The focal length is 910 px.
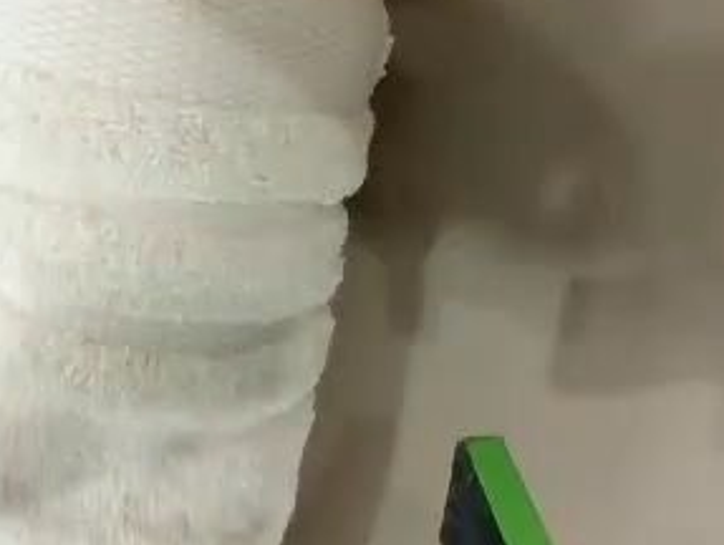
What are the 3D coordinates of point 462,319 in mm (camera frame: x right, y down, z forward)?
(20, 9, 180)

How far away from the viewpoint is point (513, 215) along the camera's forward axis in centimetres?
16.8

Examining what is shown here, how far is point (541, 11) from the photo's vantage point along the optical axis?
0.152 metres

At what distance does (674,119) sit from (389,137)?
0.175 ft

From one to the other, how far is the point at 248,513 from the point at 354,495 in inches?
2.19

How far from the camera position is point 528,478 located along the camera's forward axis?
0.187m

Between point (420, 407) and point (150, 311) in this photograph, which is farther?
point (420, 407)

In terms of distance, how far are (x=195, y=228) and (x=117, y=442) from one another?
1.47 inches

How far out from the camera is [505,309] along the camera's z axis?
0.176m

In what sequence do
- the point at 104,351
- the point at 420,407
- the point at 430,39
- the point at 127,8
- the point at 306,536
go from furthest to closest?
the point at 306,536 > the point at 420,407 > the point at 430,39 > the point at 104,351 > the point at 127,8

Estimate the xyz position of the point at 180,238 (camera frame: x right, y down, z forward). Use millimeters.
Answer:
(-25, -5, 124)

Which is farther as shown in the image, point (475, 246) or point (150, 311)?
point (475, 246)

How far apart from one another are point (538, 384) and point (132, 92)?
0.103 m

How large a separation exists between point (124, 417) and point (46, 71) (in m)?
0.053

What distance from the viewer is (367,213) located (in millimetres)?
178

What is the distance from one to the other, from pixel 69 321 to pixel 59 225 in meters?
0.015

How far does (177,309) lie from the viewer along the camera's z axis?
0.129 meters

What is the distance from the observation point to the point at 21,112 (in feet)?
0.377

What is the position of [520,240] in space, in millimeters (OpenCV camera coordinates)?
(30, -6, 169)

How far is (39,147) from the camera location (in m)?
0.116

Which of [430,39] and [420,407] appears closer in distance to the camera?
[430,39]

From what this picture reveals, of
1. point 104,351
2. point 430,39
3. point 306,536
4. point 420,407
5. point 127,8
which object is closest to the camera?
point 127,8

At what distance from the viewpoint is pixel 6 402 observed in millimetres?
133
